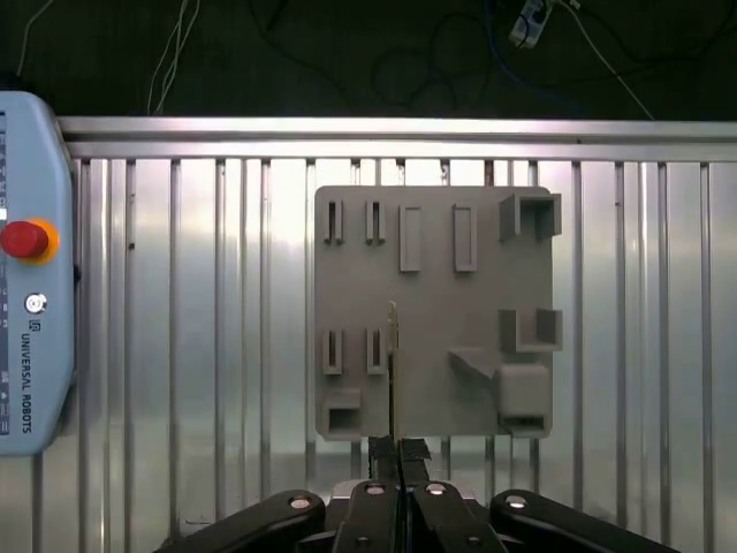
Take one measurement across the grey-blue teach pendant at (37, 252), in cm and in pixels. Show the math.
Real size ≈ 28.9 cm
Edge pixels: (37, 97), (37, 453)
Size in the image = 453 - 97 = 356 px
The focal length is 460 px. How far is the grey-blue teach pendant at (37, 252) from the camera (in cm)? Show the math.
Depth = focal length × real size / size in the image = 460 × 28.9 / 356 = 37.3 cm
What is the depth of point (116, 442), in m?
0.40
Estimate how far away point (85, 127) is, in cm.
39.8
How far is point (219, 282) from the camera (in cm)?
40.2
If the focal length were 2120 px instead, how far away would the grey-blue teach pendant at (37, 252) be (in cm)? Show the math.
Depth = focal length × real size / size in the image = 2120 × 28.9 / 356 = 172.1 cm
